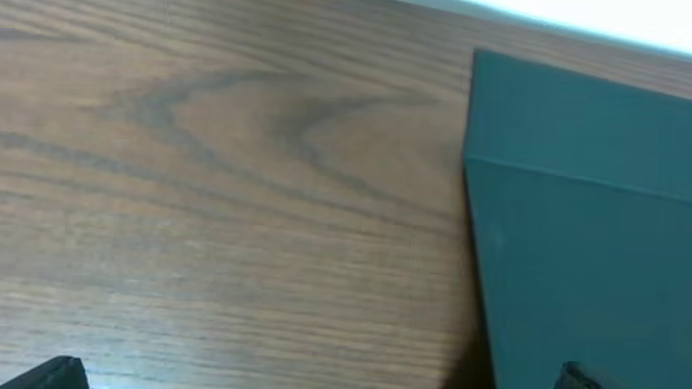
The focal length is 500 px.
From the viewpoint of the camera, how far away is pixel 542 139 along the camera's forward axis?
360 millimetres

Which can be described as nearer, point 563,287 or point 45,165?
point 45,165

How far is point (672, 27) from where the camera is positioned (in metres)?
0.398

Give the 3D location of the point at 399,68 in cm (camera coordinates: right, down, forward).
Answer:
(3.5, -8.4, 34.0)

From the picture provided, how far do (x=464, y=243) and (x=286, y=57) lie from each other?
0.168 m

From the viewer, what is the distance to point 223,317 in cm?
29.4

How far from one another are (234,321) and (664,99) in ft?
1.156

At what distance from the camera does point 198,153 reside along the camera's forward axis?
30.1cm

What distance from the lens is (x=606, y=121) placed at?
37.5 cm

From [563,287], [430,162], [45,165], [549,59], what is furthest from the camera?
[549,59]

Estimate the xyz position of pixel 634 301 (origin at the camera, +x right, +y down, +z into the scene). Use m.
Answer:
(0.177, 0.066, 0.316)

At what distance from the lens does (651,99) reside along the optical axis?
15.23 inches

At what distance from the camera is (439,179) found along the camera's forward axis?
13.31 inches

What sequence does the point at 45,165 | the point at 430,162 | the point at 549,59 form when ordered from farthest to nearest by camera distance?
the point at 549,59 > the point at 430,162 > the point at 45,165

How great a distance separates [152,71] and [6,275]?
0.144 meters

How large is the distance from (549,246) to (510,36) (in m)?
0.150

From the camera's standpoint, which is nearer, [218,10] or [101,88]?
[101,88]

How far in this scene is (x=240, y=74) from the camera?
0.312 meters

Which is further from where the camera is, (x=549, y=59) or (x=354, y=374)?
(x=549, y=59)

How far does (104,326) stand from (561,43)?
0.360m

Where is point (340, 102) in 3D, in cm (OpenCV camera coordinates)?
(-0.4, -5.9, 32.7)

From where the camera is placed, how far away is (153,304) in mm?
285

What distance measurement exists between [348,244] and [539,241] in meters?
0.120
